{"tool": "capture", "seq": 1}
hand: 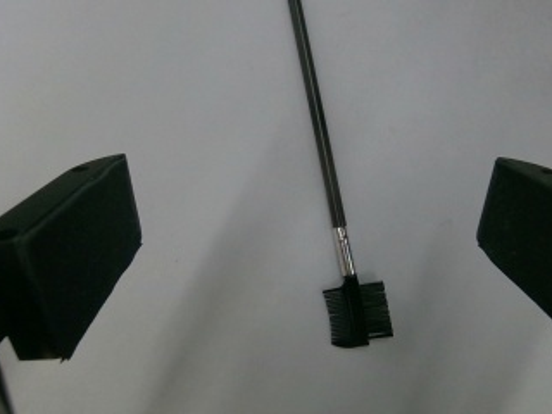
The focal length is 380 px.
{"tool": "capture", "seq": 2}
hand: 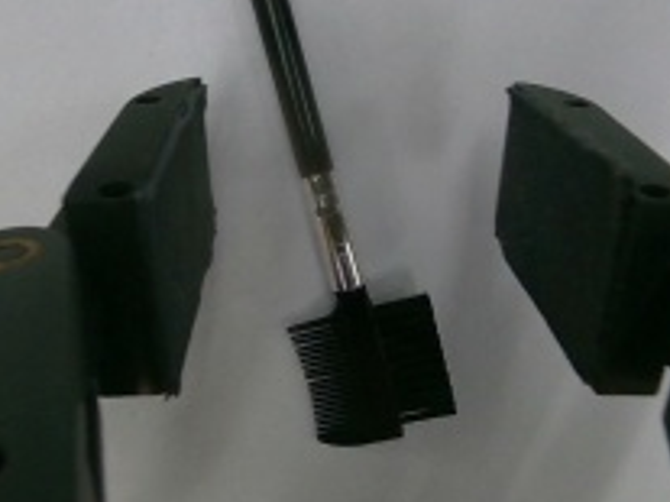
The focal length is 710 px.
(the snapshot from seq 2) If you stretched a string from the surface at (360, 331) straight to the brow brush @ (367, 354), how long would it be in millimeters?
4 millimeters
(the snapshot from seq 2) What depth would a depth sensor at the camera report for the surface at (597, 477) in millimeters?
140 millimeters
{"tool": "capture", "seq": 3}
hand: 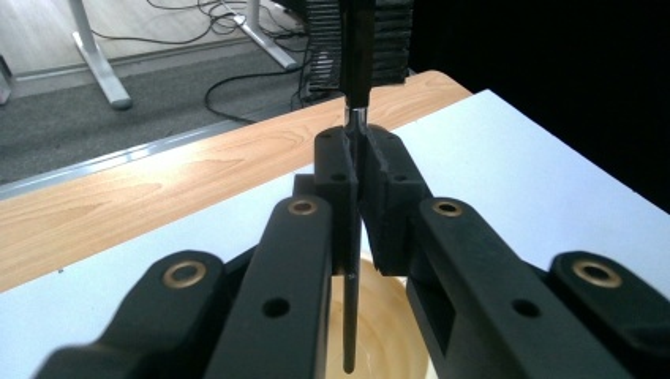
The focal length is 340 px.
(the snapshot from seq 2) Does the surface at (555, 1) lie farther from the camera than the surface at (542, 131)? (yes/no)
Yes
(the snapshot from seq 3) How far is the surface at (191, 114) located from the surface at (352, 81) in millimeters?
1402 millimeters
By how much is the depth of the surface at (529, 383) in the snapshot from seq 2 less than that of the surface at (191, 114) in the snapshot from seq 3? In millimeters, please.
1218 millimeters
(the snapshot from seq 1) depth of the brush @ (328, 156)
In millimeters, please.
163 millimeters
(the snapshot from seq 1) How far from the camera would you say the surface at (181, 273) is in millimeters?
160 millimeters
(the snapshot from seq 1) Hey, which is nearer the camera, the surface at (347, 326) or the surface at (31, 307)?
The surface at (31, 307)
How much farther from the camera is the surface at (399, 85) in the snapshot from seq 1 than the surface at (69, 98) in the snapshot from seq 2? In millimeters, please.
55 millimeters
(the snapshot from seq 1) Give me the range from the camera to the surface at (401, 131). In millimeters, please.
165 millimeters
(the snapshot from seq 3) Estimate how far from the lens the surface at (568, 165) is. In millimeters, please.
479 millimeters
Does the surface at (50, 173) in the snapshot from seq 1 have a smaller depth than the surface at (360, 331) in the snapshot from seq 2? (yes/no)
No
